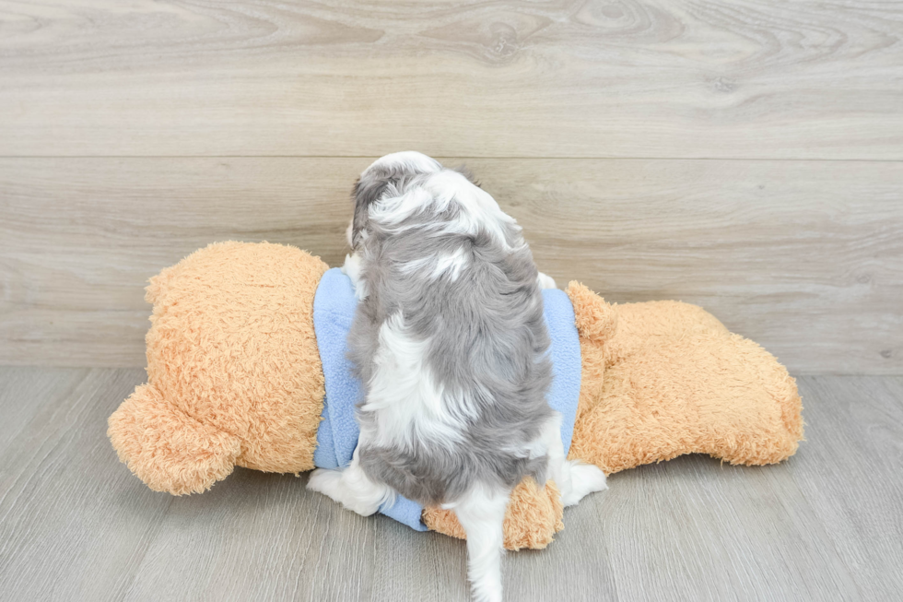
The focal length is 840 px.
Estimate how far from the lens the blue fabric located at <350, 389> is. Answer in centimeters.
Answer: 60.7
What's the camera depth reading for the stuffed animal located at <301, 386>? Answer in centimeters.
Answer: 60.2
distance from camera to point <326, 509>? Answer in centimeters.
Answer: 63.4
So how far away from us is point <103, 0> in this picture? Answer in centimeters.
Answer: 66.0
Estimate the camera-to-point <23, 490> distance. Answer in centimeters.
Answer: 65.0
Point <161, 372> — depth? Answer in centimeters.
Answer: 61.4
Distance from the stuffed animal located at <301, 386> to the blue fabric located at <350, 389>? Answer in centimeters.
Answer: 3.5
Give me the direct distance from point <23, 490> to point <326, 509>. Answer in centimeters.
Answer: 23.9
